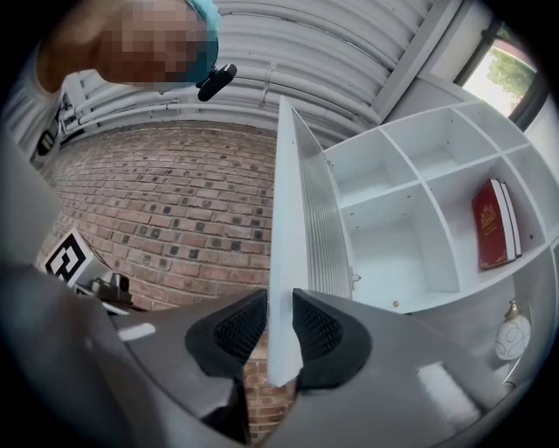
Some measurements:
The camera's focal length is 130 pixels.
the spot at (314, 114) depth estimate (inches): 33.9
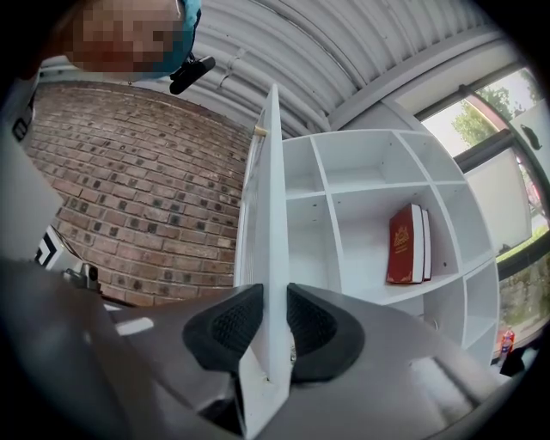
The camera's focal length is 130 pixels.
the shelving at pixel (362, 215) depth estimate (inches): 19.5
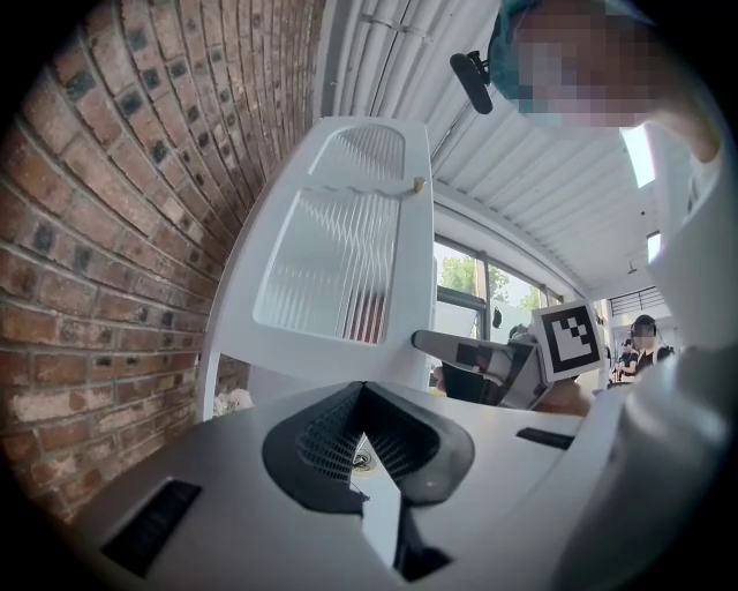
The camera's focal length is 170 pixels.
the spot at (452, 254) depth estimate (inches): 77.4
